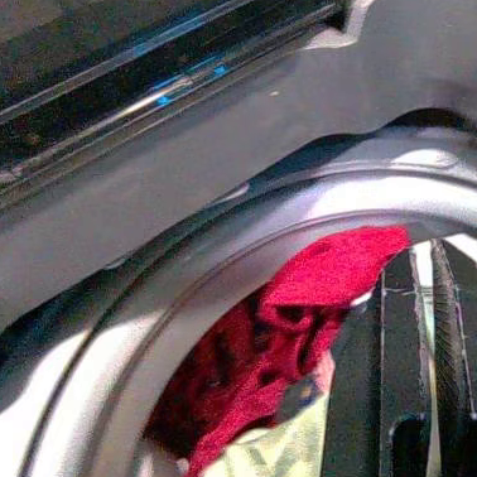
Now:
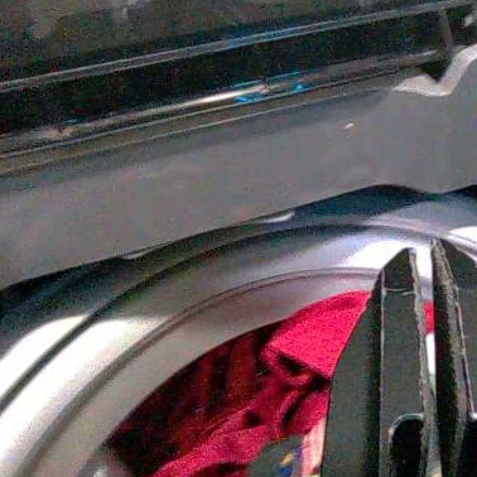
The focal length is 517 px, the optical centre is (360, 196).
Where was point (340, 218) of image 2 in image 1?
[291, 177]
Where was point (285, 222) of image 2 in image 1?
[244, 195]
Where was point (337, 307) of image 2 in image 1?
[316, 253]
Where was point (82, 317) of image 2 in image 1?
[85, 332]
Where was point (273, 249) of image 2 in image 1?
[238, 221]
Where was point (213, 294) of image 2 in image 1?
[196, 277]
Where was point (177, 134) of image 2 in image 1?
[119, 145]
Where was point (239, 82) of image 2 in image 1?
[162, 81]
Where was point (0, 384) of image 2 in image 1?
[29, 412]
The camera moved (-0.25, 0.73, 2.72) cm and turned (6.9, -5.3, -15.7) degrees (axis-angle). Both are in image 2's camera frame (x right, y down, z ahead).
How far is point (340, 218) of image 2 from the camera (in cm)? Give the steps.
In image 1: (291, 177)
Lens distortion: small
Without the rotation = (291, 177) rotated by (-6.9, 5.3, 15.7) degrees = (338, 227)
Parallax in y = 227 − 218 = 9 px, too small to triangulate
Depth ≈ 34.0 cm
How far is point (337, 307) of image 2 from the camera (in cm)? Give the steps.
In image 1: (316, 253)
Lens distortion: small
Without the rotation = (316, 253) rotated by (-6.9, 5.3, 15.7) degrees = (340, 308)
Parallax in x = 340 − 337 = 3 px, too small to triangulate
Depth ≈ 36.8 cm
